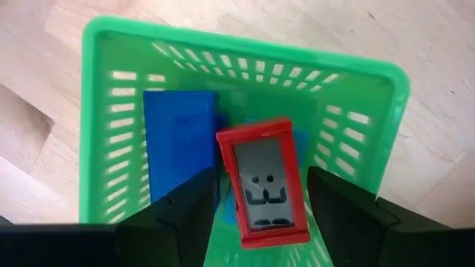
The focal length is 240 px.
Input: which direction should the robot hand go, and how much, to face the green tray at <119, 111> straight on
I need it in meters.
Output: 0.065 m left / 0.027 m up.
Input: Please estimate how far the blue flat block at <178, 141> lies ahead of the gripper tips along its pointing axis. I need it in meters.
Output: 0.012 m.
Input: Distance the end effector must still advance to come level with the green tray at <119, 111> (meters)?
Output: 0.010 m.
